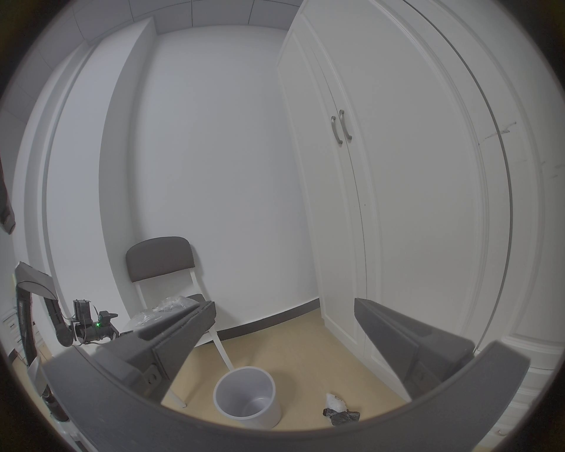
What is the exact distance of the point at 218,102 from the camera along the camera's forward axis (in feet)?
2.731

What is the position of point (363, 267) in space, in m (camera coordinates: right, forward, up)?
(0.289, 0.490, -0.146)

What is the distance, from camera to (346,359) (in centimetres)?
60.7

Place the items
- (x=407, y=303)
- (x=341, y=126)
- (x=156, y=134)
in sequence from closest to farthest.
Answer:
(x=407, y=303)
(x=341, y=126)
(x=156, y=134)

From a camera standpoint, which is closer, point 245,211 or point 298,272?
point 245,211

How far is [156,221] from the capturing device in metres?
0.760

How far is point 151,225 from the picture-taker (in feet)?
2.459

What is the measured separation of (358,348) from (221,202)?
3.590ft

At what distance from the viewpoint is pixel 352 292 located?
1.850 ft

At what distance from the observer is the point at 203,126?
0.816 m

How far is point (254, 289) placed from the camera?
0.975m

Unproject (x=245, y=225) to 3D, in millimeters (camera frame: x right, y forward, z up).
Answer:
(-232, 940, 6)

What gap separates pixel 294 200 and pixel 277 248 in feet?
1.155

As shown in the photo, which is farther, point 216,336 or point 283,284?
point 283,284

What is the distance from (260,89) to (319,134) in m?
0.847

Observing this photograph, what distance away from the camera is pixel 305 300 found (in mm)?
1105

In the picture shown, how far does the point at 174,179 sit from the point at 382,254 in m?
1.103

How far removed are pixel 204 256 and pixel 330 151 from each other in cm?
88.1

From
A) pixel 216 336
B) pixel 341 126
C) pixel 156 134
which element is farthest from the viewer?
pixel 156 134

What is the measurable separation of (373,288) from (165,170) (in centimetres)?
121.9

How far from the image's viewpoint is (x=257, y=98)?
918 millimetres

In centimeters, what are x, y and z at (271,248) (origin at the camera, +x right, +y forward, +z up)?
(-6.9, 100.1, -14.4)

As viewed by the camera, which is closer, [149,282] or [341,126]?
[341,126]
